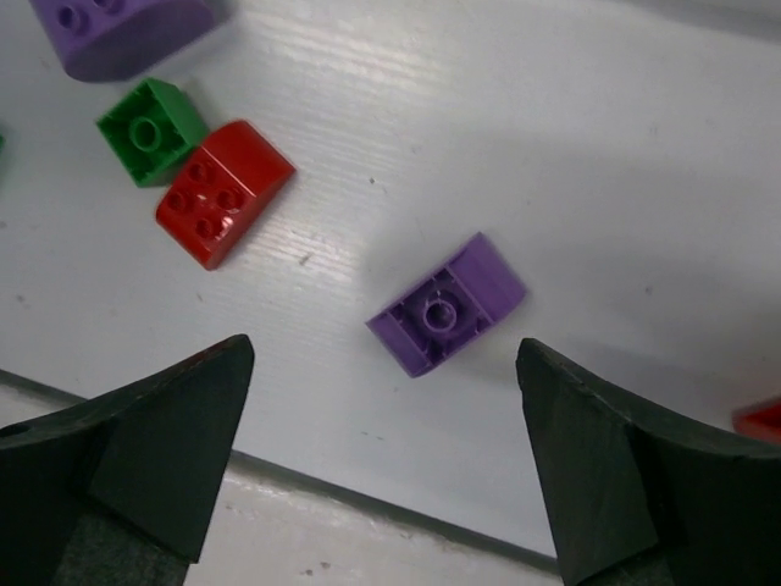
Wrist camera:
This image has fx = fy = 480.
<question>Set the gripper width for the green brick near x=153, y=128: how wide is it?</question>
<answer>3.7 cm.</answer>
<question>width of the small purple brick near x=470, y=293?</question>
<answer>3.2 cm.</answer>
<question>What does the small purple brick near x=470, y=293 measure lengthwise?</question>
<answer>6.2 cm.</answer>
